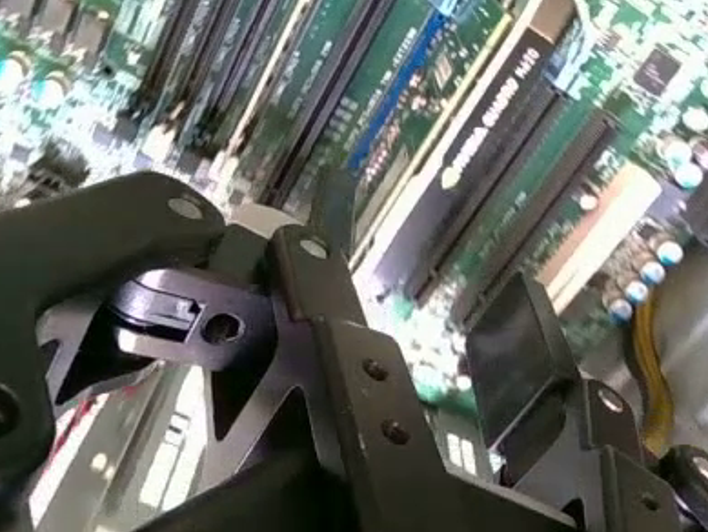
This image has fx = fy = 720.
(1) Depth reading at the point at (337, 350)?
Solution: roughly 88 mm
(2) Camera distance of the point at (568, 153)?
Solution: roughly 233 mm
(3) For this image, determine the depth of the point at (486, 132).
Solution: roughly 163 mm
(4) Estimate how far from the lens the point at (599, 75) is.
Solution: roughly 223 mm
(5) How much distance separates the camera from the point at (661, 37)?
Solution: roughly 217 mm
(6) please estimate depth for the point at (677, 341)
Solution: roughly 241 mm
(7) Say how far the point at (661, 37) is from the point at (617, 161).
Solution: roughly 41 mm
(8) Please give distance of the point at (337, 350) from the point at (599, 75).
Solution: roughly 172 mm
